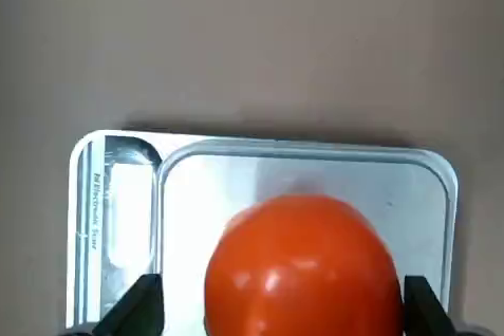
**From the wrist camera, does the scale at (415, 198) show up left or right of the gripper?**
Right.

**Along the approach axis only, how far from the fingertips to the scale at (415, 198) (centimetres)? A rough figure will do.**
The scale at (415, 198): 5 cm.

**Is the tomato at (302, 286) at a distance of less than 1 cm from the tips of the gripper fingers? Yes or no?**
No

